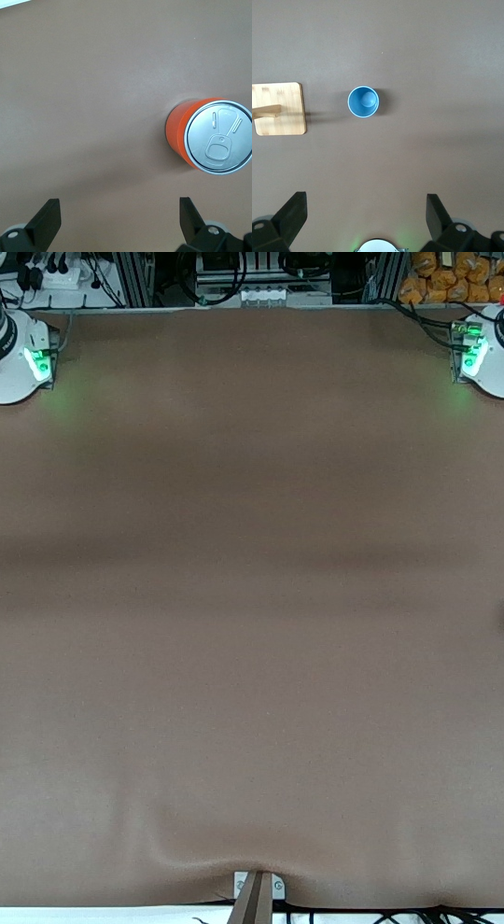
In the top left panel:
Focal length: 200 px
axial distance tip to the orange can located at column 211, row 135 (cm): 28.0
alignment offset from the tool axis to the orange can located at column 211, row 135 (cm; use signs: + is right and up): (18.3, 0.9)
